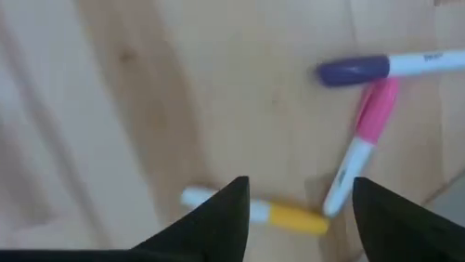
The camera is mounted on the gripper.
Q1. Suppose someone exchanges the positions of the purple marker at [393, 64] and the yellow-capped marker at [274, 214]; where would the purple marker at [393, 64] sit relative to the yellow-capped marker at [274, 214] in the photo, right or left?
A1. Left

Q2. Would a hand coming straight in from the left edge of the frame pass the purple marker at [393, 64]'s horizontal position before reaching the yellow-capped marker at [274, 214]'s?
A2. No

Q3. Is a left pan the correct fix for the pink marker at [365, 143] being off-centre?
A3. No

